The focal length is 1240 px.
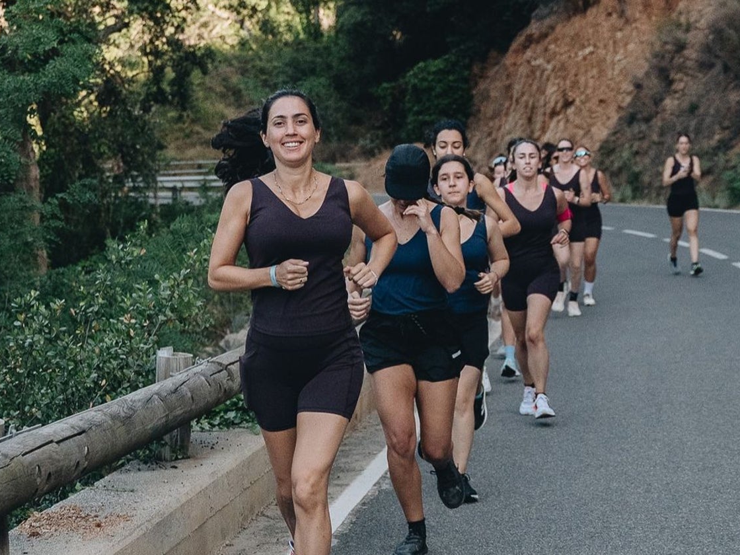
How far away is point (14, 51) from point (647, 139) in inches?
1001

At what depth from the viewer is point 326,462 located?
14.9 feet

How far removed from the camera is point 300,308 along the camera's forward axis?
457 cm

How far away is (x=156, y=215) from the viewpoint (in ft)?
81.4

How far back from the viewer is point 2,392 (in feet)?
25.9

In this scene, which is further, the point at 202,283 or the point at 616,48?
the point at 616,48

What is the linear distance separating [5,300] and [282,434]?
920cm

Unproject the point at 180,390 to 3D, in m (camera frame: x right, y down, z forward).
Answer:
(-0.88, 0.53, 5.81)

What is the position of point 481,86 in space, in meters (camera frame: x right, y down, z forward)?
(4.44, -7.56, 49.27)

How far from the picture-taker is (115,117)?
81.0 feet

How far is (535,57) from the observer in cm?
4508

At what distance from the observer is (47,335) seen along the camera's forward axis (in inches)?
315

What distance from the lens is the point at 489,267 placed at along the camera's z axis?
7030mm

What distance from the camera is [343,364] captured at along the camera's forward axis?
4.66m

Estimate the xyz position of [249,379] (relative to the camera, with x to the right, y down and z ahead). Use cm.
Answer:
(-46, 39, 470)

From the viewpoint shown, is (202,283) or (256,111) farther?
(202,283)

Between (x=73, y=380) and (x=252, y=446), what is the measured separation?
153cm

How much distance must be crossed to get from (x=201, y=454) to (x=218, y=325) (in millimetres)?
6704

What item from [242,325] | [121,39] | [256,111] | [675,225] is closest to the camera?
[256,111]

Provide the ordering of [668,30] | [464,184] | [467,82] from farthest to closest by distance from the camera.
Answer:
[467,82]
[668,30]
[464,184]

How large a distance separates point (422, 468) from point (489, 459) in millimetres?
428

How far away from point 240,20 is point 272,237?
2071cm
